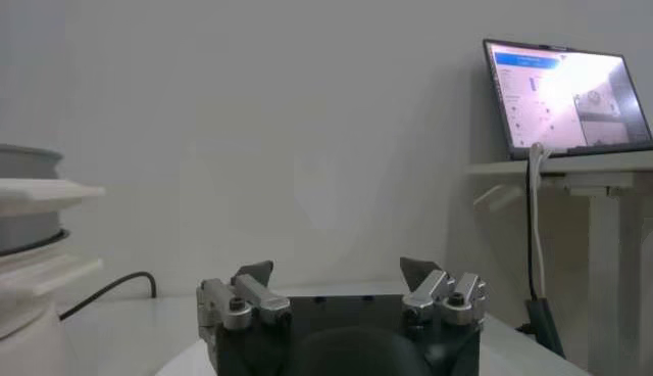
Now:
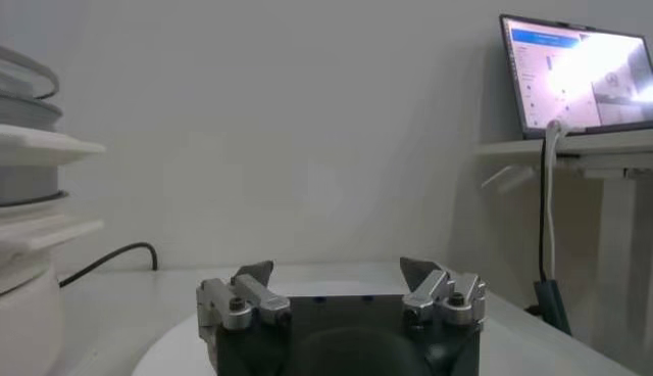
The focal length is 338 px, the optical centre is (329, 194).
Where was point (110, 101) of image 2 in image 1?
[110, 135]
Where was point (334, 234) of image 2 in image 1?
[329, 256]
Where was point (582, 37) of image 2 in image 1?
[563, 58]
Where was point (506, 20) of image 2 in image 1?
[489, 45]
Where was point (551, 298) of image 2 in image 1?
[543, 318]
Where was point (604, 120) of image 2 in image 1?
[588, 137]
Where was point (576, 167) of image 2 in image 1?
[563, 185]
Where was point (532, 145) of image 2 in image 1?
[517, 166]
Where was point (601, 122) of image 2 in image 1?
[585, 139]
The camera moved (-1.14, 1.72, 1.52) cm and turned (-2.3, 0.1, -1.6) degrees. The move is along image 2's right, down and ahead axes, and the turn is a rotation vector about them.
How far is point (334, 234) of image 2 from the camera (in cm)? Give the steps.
Same point in image 1: (329, 256)
Lens distortion: small
Corrected for the turn = (329, 256) rotated by (2.3, -0.1, 1.6) degrees = (327, 242)
Parallax in y = 242 - 234 = 8 px, too small to triangulate
Depth by eye ~ 62.3 cm
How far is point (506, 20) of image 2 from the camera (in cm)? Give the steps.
Same point in image 1: (489, 45)
Lens distortion: small
Corrected for the turn = (489, 45) rotated by (2.3, -0.1, 1.6) degrees = (496, 33)
Parallax in y = 33 - 20 = 13 px
Pixels from centre = 33 - 194 = -161 px
Depth = (focal length * move down - pixels from centre * move ahead) / parallax = (338 * 1.72 - (-161) * 1.52) / 13 = (581.36 - (-244.72)) / 13 = 826.08 / 13 = 63.5 cm
